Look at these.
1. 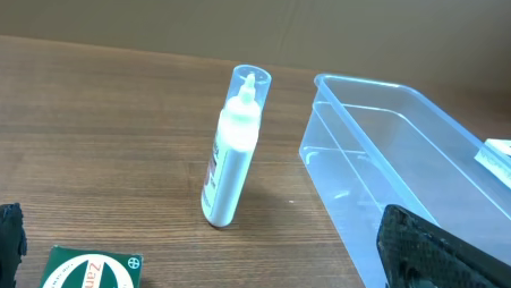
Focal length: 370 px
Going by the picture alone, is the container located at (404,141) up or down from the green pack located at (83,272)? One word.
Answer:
Up
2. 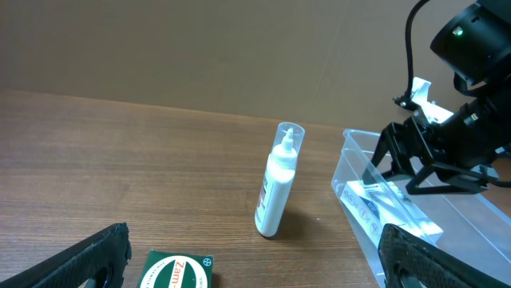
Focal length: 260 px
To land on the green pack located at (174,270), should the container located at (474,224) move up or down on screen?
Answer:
Down
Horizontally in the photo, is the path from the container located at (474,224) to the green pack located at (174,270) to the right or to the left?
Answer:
Left
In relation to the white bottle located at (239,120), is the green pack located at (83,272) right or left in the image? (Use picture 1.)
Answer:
Left
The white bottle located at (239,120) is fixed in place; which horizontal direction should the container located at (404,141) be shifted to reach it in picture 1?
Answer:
Left
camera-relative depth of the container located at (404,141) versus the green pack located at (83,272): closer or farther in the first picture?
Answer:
Farther
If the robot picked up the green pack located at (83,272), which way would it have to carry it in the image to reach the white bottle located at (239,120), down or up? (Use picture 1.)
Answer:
Up
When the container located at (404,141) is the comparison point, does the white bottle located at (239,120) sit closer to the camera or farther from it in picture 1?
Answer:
Closer
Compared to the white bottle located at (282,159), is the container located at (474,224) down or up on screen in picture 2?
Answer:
Down
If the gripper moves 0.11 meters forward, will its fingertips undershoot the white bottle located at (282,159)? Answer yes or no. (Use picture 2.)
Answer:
Yes
